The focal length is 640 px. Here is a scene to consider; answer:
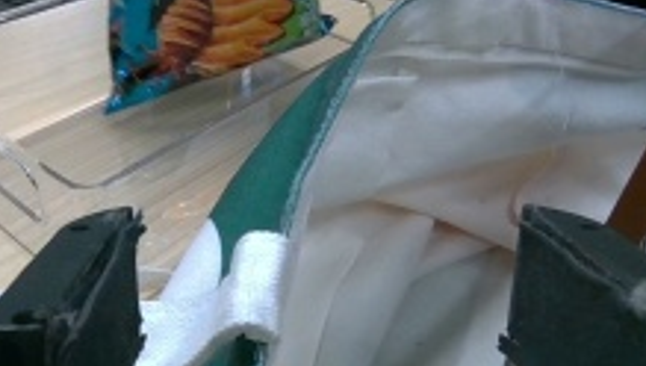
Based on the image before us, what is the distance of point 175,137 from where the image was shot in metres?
0.406

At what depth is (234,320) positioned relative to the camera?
0.386 ft

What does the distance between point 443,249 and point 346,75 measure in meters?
0.183

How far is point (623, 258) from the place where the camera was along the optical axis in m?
0.086

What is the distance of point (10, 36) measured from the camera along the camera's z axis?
378 mm

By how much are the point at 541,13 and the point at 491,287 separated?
13.7 cm

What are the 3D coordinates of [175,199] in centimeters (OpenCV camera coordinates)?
(-8.4, 0.9, 35.6)

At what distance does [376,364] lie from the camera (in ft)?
0.915

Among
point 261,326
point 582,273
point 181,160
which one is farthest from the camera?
point 181,160

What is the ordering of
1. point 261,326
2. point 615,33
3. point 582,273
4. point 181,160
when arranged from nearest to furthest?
point 582,273
point 261,326
point 615,33
point 181,160

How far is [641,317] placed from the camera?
7.4 cm

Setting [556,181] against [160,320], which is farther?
[556,181]

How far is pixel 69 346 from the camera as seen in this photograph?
0.068 metres

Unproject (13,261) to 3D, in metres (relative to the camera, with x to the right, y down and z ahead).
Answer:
(-0.153, 0.039, 0.304)

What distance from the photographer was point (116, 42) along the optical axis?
0.356 metres

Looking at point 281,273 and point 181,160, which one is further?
point 181,160

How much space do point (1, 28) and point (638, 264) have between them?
38.0 cm

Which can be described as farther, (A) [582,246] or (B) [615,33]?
(B) [615,33]

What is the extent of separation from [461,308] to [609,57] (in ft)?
0.429

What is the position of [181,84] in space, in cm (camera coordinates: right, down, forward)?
(-8.5, -5.9, 38.1)

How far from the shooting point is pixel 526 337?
0.328 feet

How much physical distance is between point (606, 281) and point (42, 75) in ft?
1.359

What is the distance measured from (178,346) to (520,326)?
0.209ft
